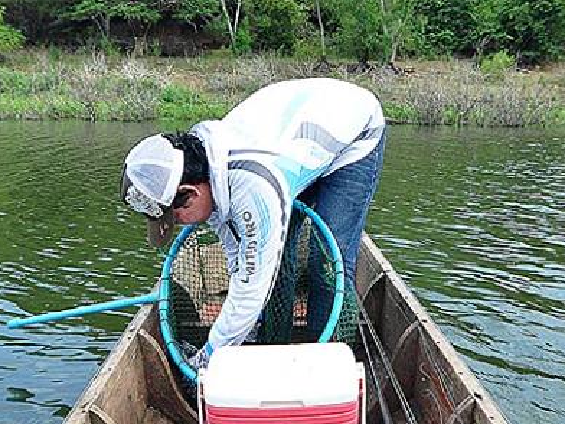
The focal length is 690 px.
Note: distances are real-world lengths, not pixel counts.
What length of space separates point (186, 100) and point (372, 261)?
22.9 m

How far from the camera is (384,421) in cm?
436

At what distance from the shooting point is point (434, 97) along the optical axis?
2581 centimetres

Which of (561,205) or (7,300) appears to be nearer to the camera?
(7,300)

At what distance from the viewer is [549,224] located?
12.2 meters

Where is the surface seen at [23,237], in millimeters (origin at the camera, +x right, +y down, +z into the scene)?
(-3933, 358, 10503)

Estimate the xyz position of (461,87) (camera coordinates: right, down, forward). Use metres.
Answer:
(6.95, -4.87, 26.38)

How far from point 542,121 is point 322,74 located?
12.0 meters

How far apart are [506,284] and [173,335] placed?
5.57m

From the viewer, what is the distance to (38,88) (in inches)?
1116

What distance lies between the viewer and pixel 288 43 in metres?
40.4

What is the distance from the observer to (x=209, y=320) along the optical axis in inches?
198

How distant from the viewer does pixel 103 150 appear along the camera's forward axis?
18.8 m

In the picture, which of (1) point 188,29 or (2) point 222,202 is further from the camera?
(1) point 188,29

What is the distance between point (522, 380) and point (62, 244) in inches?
258

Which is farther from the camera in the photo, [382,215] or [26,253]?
[382,215]

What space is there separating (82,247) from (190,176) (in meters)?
7.08

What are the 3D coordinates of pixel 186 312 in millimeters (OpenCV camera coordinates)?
(-667, 677, 4888)

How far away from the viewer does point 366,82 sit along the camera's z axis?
31.4 m

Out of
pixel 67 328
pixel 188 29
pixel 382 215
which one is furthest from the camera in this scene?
pixel 188 29

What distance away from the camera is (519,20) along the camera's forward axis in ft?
145

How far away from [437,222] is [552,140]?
12872 millimetres

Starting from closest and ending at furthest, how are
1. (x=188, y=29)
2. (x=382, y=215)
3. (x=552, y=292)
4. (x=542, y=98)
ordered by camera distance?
(x=552, y=292), (x=382, y=215), (x=542, y=98), (x=188, y=29)
